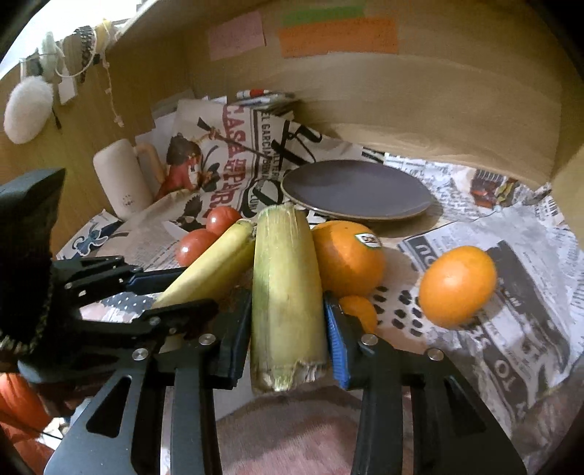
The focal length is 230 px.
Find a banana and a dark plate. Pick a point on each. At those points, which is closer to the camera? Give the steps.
Banana: pixel (211, 266), depth ≈ 15.2 cm
Dark plate: pixel (358, 190), depth ≈ 28.7 cm
Comparison: 15.2 < 28.7
Closer to the camera: banana
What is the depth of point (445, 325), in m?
0.11
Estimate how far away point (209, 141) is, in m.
0.35
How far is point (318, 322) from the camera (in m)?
0.10
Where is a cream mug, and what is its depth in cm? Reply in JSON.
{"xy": [123, 178], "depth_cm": 30.4}
